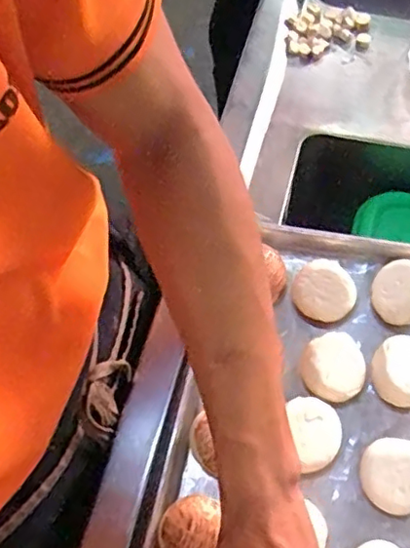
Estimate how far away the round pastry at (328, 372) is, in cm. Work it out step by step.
Edges: (332, 331), (332, 404)
Physical size ≈ 6.3 cm
Apparent size = 404 − 331 = 73 px
Focal length ≈ 590 px
Distance from the camera = focal length × physical size / apparent size = 590 × 6.3 / 73 = 50.9 cm
